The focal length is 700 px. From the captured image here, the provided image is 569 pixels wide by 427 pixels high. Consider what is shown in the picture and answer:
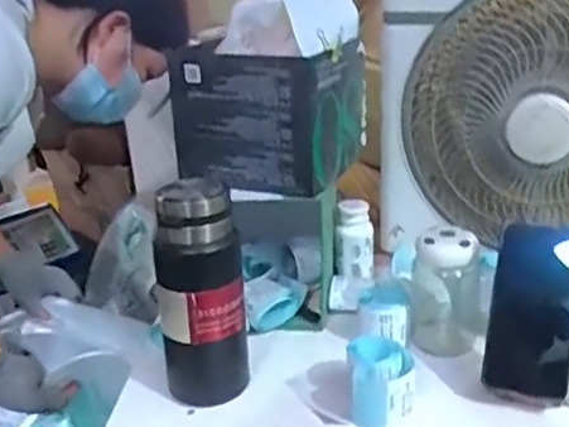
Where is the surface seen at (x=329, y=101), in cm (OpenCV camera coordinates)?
(4.8, -11.9, 75.0)

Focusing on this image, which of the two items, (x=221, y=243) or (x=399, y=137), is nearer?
(x=221, y=243)

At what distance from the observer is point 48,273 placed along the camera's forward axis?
1.059 meters

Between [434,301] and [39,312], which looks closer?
[434,301]

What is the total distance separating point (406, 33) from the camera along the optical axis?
85.6 cm

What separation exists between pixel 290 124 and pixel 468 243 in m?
0.219

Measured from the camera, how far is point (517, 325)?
65.3cm

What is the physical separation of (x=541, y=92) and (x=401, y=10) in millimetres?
190

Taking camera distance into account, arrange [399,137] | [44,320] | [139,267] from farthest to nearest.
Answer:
[139,267], [44,320], [399,137]

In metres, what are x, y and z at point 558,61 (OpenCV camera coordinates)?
(0.300, -0.167, 0.763)

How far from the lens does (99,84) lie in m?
0.914

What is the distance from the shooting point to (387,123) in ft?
2.857

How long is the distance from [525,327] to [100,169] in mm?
1032

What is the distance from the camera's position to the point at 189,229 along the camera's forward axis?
634mm

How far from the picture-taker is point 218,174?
76.7cm

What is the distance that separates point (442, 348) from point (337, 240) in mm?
183

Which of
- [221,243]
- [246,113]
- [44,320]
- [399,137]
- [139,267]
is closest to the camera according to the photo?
[221,243]

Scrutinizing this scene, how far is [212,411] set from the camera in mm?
690

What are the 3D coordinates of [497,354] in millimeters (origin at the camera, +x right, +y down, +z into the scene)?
(200, 132, 655)

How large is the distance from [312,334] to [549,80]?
1.282 ft

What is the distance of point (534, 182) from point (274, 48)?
1.105 feet

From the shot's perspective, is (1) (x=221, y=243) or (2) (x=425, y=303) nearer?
(1) (x=221, y=243)

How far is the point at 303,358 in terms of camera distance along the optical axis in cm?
77.6
